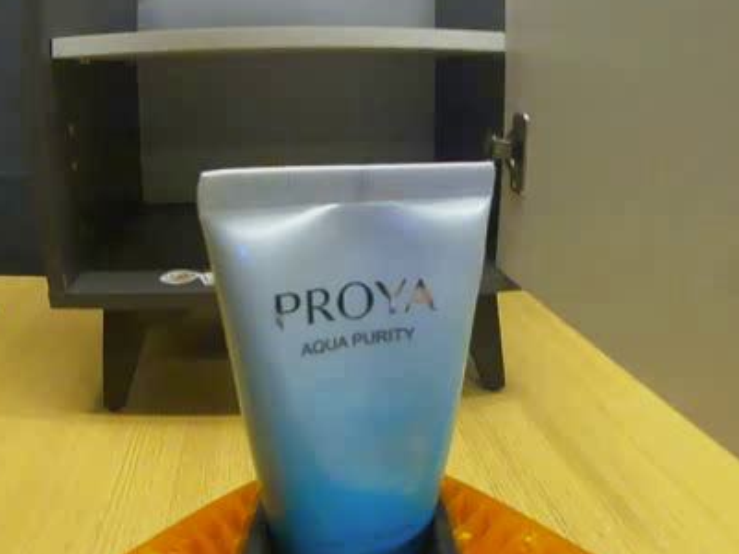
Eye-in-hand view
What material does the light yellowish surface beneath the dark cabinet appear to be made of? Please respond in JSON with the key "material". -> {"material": "wood or wood-effect laminate"}
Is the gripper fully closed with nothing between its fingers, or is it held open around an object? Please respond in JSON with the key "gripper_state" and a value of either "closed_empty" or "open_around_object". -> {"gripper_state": "open_around_object"}
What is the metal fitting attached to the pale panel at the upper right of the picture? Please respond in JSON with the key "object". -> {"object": "door hinge"}
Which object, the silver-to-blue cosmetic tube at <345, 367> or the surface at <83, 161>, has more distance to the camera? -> The surface at <83, 161>
